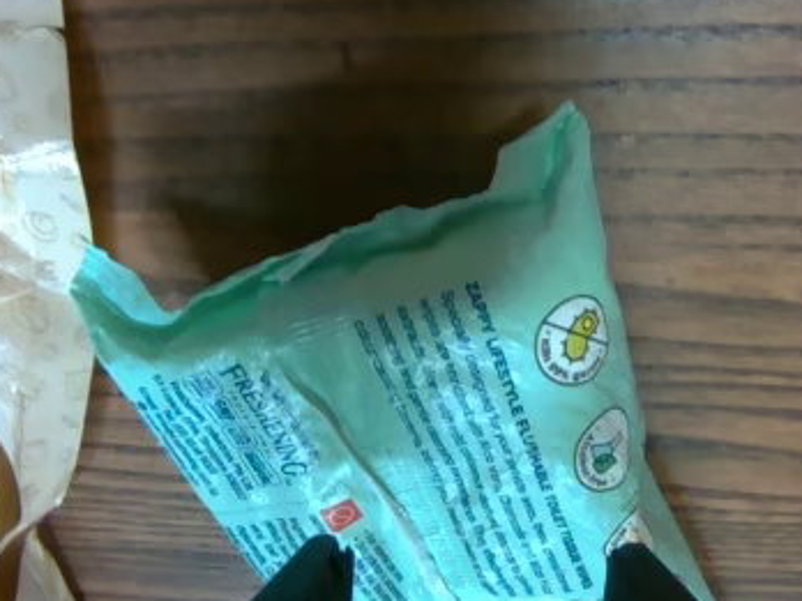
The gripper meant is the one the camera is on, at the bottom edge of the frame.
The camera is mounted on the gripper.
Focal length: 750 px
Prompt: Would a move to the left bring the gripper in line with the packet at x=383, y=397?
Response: yes

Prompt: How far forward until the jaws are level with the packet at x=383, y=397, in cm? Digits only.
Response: 2.0

